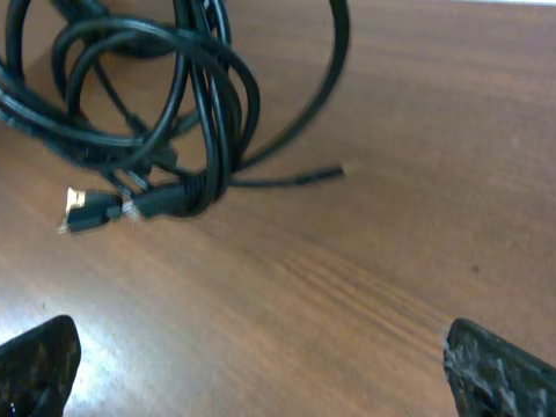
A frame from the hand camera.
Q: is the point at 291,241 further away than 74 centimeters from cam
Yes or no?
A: No
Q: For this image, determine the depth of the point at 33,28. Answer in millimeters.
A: 776 millimeters
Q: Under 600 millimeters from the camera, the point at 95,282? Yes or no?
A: Yes
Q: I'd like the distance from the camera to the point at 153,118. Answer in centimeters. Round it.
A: 56 centimeters
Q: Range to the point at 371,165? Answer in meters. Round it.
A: 0.41 meters
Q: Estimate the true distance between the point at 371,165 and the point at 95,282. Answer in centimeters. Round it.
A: 35 centimeters
